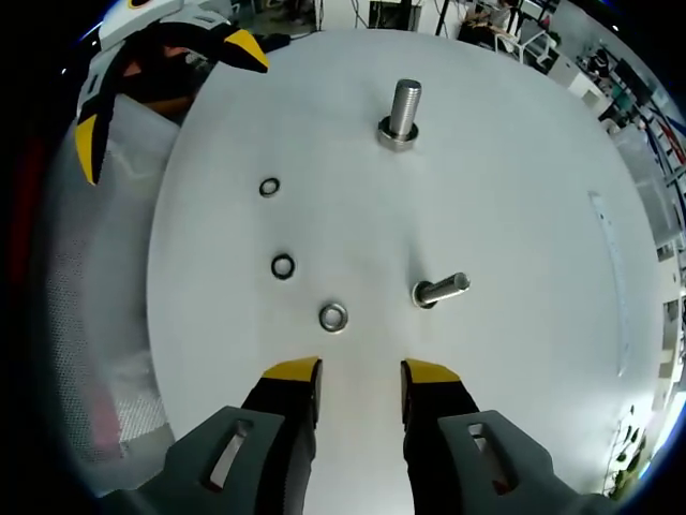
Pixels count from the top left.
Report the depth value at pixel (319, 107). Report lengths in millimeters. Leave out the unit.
198

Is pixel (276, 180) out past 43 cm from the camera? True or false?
False.

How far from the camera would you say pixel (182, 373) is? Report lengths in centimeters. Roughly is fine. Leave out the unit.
13

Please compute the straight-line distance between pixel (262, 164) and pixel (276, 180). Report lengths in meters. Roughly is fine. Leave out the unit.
0.03

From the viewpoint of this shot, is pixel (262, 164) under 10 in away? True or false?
True.

